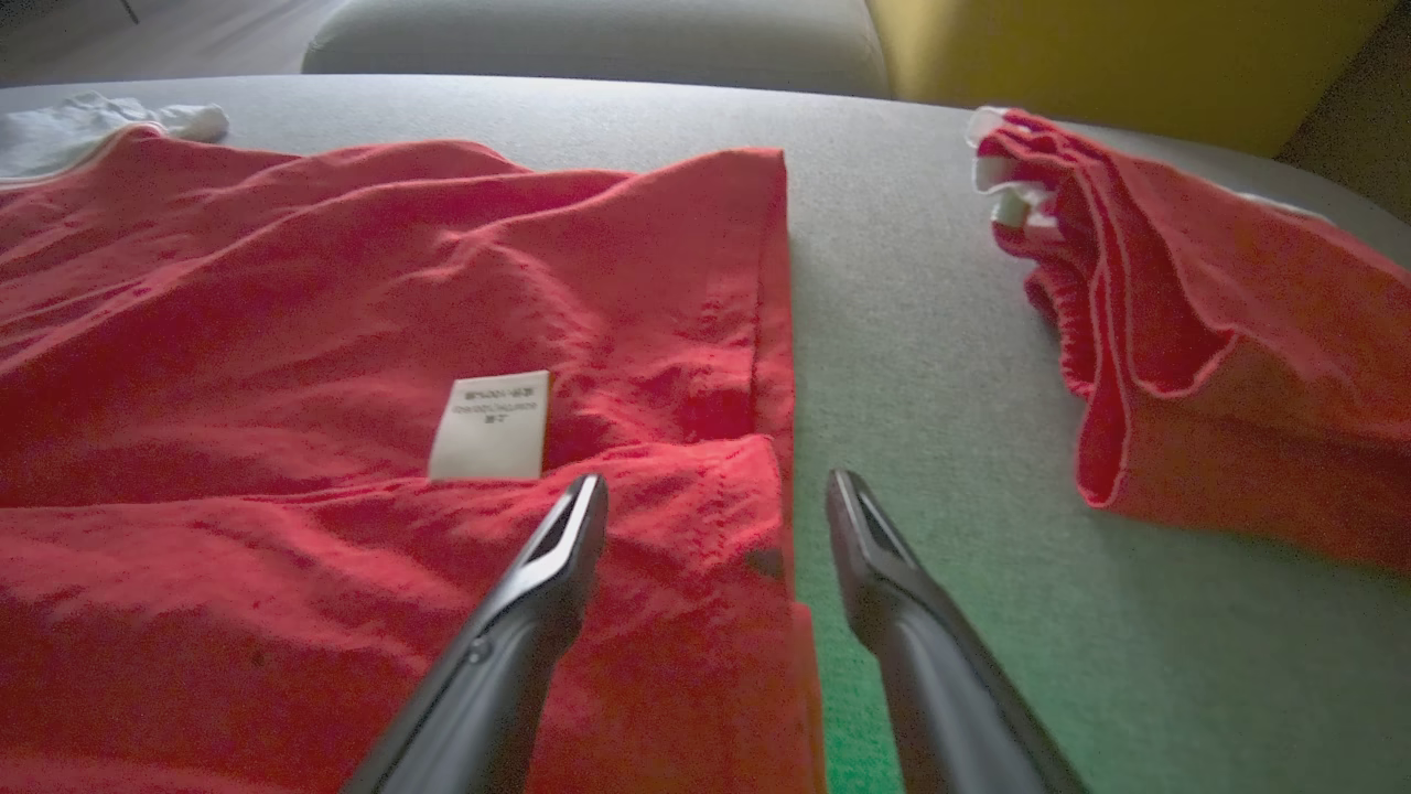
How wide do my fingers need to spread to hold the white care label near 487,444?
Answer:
~2.8cm
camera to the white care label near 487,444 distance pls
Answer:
~14.0cm
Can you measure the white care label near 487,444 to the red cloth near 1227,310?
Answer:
~18.1cm
